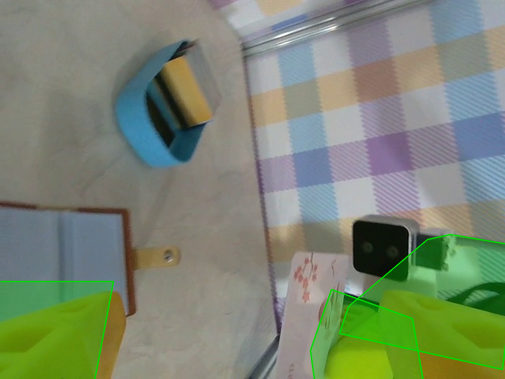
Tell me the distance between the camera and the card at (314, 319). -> 14.5 centimeters
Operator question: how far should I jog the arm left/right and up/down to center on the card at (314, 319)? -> 3.0 centimeters right; 4.5 centimeters down
